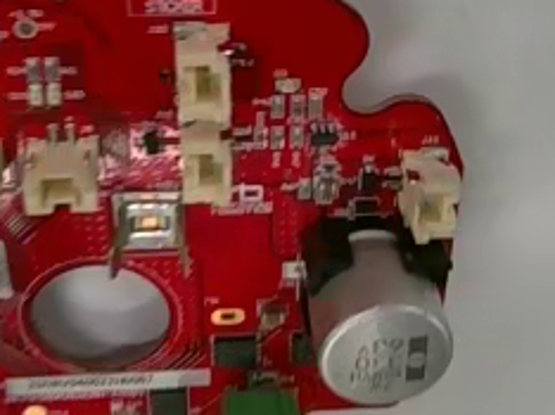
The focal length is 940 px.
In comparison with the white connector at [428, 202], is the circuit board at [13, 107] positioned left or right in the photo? left
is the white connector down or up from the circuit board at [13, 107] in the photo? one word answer down
